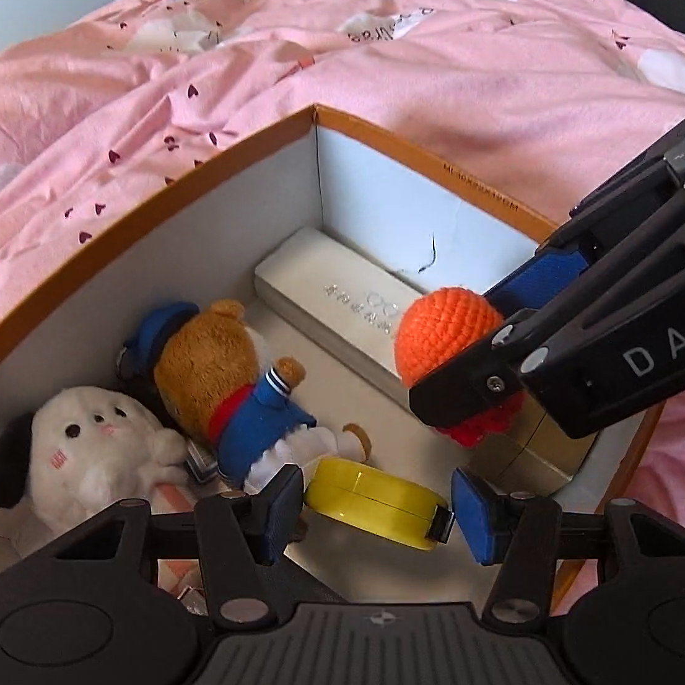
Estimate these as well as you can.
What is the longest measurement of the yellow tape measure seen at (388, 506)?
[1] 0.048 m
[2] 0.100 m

[1]

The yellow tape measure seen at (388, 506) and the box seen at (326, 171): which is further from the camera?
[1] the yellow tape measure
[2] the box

[2]

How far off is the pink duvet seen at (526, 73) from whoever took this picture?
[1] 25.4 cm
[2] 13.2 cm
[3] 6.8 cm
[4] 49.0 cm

[1]

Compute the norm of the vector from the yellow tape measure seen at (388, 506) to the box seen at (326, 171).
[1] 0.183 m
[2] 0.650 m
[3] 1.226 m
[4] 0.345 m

[1]

